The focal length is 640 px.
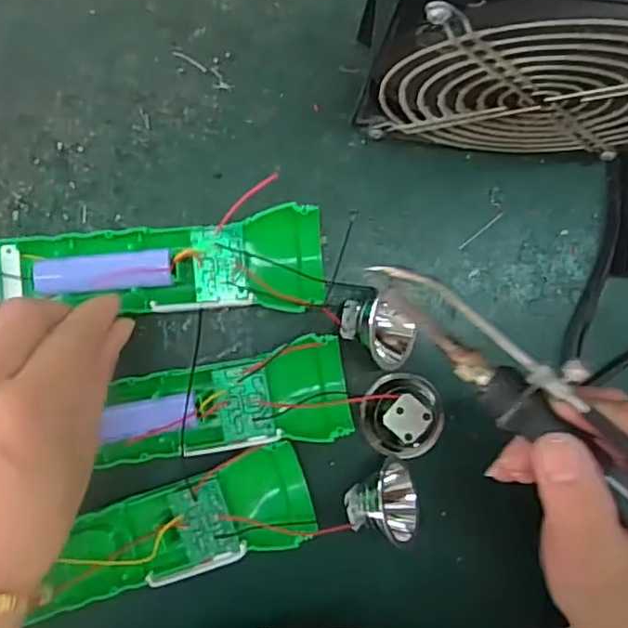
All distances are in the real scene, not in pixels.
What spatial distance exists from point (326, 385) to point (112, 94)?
18.8 centimetres

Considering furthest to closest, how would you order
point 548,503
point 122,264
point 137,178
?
point 137,178, point 122,264, point 548,503

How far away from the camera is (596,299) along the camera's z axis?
0.344m

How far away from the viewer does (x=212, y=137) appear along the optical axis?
335mm

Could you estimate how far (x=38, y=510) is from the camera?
22.4 cm

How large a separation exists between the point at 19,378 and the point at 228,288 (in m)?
0.115

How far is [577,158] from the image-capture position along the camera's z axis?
34.6 centimetres

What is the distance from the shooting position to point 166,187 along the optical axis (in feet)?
1.097

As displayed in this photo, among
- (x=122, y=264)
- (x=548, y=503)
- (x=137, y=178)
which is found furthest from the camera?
(x=137, y=178)

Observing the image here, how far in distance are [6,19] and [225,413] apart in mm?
232

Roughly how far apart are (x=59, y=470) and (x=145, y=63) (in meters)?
0.214

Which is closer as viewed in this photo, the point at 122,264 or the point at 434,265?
the point at 122,264

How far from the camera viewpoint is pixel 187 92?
1.098ft

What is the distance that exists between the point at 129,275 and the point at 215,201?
0.063 m

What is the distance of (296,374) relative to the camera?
338mm

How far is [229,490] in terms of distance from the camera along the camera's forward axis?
1.077ft

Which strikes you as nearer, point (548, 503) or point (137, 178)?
point (548, 503)

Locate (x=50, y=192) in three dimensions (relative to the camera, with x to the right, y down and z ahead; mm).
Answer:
(-137, -63, 329)

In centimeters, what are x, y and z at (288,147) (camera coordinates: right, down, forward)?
(-1.4, -8.8, 33.9)

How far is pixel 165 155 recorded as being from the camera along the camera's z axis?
0.334 metres

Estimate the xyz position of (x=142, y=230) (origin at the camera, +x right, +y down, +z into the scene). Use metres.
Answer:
(-0.085, -0.041, 0.315)

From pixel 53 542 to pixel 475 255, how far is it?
0.798 feet

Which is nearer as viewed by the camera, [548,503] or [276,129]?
[548,503]
